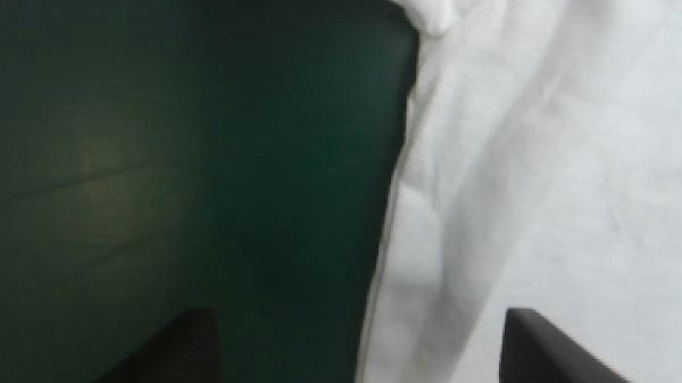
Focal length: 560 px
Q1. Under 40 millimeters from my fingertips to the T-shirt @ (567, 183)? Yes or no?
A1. No

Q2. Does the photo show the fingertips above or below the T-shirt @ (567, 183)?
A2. Below

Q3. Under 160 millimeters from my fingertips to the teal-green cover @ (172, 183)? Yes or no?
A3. Yes

